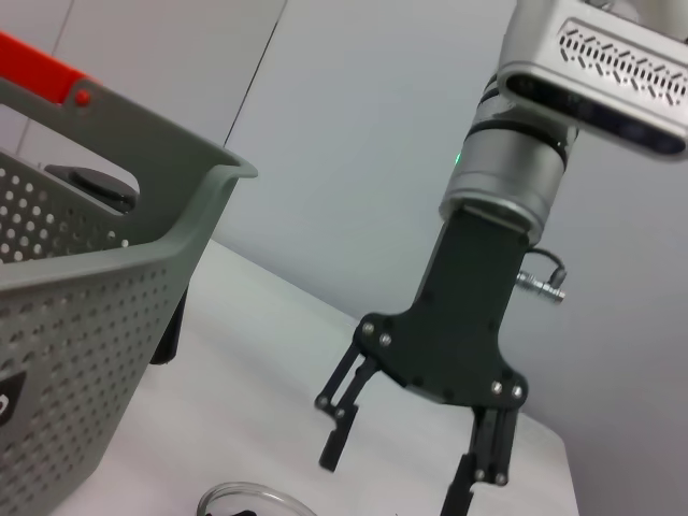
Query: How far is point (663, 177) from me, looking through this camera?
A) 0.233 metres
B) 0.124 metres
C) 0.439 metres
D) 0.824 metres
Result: D
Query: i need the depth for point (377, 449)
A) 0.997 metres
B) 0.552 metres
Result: B
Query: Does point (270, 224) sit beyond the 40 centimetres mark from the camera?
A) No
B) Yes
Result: B
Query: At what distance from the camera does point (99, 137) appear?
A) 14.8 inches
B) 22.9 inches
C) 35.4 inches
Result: A
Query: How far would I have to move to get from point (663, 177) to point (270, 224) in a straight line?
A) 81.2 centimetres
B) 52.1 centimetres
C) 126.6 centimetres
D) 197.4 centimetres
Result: B
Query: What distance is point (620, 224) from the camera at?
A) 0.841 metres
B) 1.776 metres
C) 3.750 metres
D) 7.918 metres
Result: A
